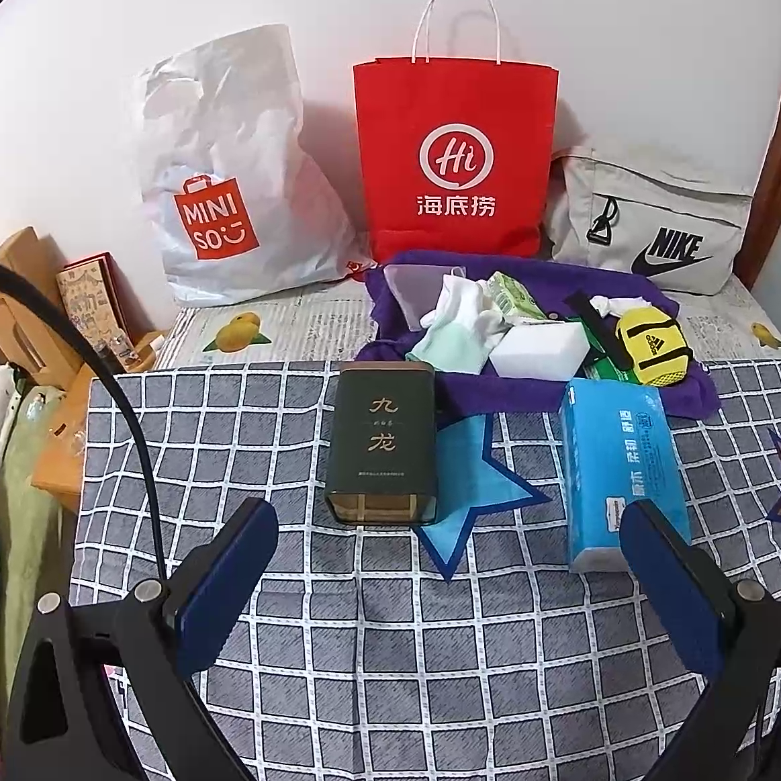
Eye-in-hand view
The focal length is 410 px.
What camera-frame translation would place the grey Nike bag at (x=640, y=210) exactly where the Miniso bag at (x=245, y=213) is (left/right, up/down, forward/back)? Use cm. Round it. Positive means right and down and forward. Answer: [-46, 5, -9]
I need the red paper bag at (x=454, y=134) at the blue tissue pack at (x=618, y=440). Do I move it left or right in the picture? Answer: right
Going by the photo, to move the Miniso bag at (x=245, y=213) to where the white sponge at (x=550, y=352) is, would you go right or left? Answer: right
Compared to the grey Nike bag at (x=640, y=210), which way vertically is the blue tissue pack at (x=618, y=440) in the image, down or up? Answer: down
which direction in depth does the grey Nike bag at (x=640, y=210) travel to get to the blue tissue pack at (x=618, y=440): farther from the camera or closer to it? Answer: closer
